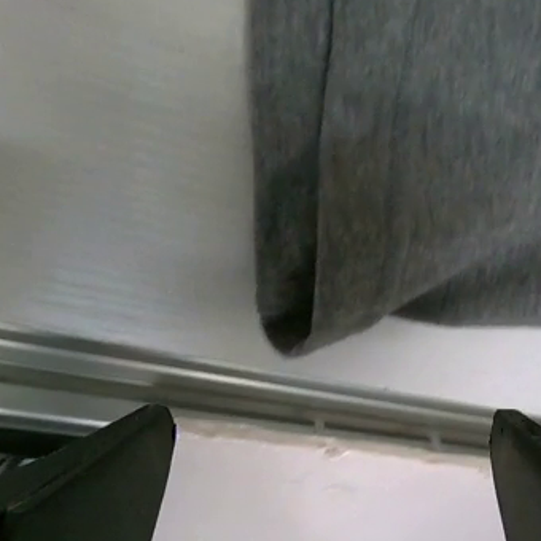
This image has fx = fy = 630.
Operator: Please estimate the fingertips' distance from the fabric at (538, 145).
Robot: approx. 8.0 cm
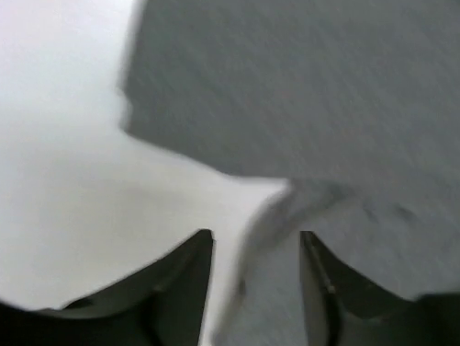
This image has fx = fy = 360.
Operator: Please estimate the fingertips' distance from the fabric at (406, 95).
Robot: approx. 26.7 cm
